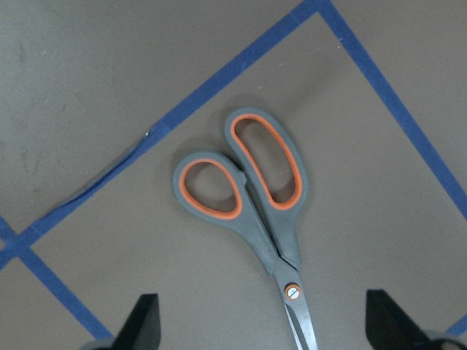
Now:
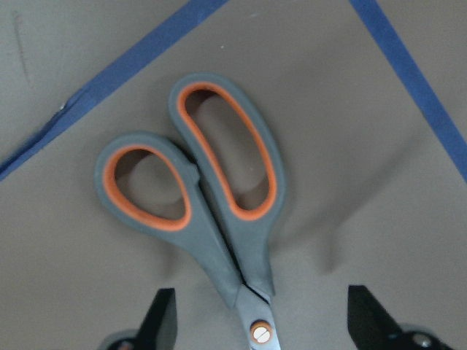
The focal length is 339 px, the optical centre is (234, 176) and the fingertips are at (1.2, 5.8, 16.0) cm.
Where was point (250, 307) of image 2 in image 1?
[284, 274]
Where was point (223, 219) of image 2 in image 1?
[264, 209]
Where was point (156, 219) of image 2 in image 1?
[216, 212]
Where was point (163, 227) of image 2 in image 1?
[221, 217]
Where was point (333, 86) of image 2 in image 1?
[339, 113]
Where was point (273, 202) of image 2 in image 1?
[299, 196]
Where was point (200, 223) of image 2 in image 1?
[248, 213]
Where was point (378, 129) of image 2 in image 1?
[374, 145]
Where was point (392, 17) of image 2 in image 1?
[378, 62]
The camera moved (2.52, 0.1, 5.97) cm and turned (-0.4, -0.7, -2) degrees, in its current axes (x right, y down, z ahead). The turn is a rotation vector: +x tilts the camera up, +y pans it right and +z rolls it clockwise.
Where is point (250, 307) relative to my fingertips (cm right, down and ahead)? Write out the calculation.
Same point in image 1: (284, 274)
Lens distortion: small
Without the rotation = (284, 274) rotated by (0.4, 0.7, 2) degrees = (285, 273)
Parallax in x = 285 − 250 = 35 px
Pixels from centre = 285 − 234 = 51 px
Depth = (focal length × move right − pixels from centre × move ahead) ÷ parallax = (339 × 2.52 − 51 × 5.97) ÷ 35 = (854.28 − 304.47) ÷ 35 = 549.81 ÷ 35 = 15.7 cm
Right of the camera = (x − centre x) × depth ÷ focal length = (250 − 234) × 15.7 ÷ 339 = 0.7 cm
Down from the camera = (y − centre y) × depth ÷ focal length = (307 − 176) × 15.7 ÷ 339 = 6.1 cm
Offset = (right, down, depth) − fingertips = (0.7, 6.1, 15.7) − (1.2, 5.8, 16.0) = (-0.5, 0.3, -0.3) cm
Between the fingers? yes
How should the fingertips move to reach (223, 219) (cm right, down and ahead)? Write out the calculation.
Same point in image 1: (264, 209)
Lens distortion: small
Without the rotation = (264, 209) rotated by (0.4, 0.7, 2) degrees = (267, 208)
Parallax in x = 267 − 223 = 44 px
Pixels from centre = 267 − 234 = 33 px
Depth = (focal length × move right − pixels from centre × move ahead) ÷ parallax = (339 × 2.52 − 33 × 5.97) ÷ 44 = (854.28 − 197.01) ÷ 44 = 657.27 ÷ 44 = 14.9 cm
Right of the camera = (x − centre x) × depth ÷ focal length = (223 − 234) × 14.9 ÷ 339 = -0.5 cm
Down from the camera = (y − centre y) × depth ÷ focal length = (219 − 176) × 14.9 ÷ 339 = 1.9 cm
Offset = (right, down, depth) − fingertips = (-0.5, 1.9, 14.9) − (1.2, 5.8, 16.0) = (-1.7, -3.9, -1.1) cm
Between the fingers? no
